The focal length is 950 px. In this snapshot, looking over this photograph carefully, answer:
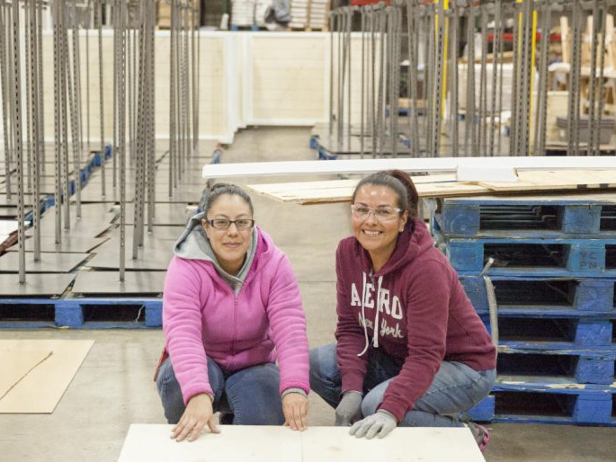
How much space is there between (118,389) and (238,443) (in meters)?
1.95

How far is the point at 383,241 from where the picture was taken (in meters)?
3.18

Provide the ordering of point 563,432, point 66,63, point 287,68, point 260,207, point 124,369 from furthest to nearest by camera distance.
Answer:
point 287,68 → point 260,207 → point 66,63 → point 124,369 → point 563,432

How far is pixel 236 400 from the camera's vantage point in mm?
3414

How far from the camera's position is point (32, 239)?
256 inches

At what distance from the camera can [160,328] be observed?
544 cm

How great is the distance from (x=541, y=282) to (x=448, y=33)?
7.42 meters

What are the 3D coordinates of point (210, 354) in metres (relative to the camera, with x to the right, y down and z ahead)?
(-0.36, 0.46, 3.52)

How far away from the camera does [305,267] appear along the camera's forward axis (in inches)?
279

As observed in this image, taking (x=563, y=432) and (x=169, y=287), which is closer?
(x=169, y=287)

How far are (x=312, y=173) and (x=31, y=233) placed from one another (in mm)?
3012

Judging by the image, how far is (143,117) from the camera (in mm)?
6119

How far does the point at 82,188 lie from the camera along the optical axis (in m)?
8.85

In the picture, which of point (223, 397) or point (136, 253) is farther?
point (136, 253)

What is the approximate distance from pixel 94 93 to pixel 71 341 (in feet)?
26.1

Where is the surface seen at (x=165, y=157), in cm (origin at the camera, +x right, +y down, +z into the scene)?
(-155, -80, 1036)

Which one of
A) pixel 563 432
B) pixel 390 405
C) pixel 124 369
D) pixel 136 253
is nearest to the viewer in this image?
pixel 390 405

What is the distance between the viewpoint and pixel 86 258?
241 inches

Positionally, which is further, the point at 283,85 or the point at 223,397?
the point at 283,85

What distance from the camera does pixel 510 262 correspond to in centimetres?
409

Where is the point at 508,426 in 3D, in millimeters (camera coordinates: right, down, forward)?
(856, 835, 4032)

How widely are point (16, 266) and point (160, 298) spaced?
1.05 metres

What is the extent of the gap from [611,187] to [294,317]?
162 cm
